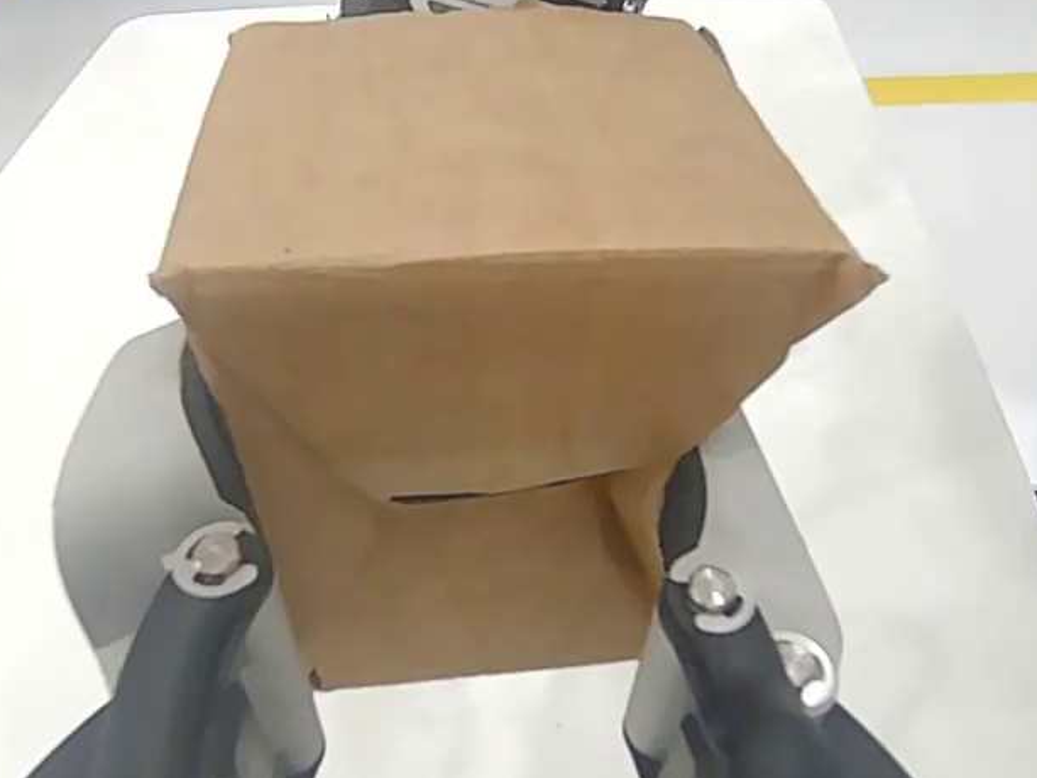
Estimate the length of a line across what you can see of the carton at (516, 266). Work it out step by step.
True span ≈ 10.4 cm
Edge pixels: (490, 10), (558, 663)
Span in pixels = √((558 - 490)² + (663 - 10)²) = 657 px
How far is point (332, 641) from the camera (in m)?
0.127
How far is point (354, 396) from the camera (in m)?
0.096
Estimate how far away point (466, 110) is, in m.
0.104
